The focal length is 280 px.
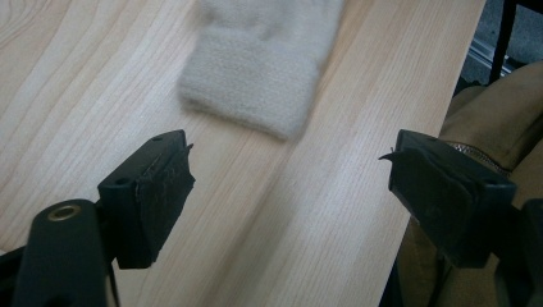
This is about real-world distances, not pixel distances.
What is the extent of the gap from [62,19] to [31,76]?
1.62 inches

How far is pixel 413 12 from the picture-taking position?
0.706 feet

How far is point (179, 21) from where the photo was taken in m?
0.183

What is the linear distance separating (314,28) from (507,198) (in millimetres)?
154

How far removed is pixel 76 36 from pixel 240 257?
166 mm

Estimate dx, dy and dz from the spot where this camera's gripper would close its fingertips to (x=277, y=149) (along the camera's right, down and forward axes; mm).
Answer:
(-1, 2, 62)

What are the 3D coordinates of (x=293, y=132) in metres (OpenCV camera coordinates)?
(0.014, -0.013, 0.173)

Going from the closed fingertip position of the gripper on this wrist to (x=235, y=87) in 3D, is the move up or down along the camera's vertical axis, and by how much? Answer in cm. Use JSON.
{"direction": "up", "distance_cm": 3.3}

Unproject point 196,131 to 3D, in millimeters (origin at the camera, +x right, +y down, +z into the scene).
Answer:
(-45, -13, 165)

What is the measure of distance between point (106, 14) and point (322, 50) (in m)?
0.140

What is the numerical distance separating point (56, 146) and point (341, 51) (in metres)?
0.184

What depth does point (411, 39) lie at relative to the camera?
0.683ft

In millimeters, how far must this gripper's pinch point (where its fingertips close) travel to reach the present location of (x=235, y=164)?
63

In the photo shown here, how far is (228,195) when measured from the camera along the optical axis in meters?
0.158

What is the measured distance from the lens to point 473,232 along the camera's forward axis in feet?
0.228

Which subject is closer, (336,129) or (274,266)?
(274,266)

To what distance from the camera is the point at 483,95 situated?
218 millimetres

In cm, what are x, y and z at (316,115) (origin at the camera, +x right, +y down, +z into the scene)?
(2.9, -2.5, 18.0)

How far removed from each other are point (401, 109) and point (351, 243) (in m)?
0.098

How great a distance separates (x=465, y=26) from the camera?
21.9 cm

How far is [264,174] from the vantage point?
0.540 feet

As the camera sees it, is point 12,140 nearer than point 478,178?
No

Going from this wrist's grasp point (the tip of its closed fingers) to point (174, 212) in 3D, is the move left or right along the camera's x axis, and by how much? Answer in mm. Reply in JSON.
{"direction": "left", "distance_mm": 36}

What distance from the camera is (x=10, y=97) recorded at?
0.506 feet
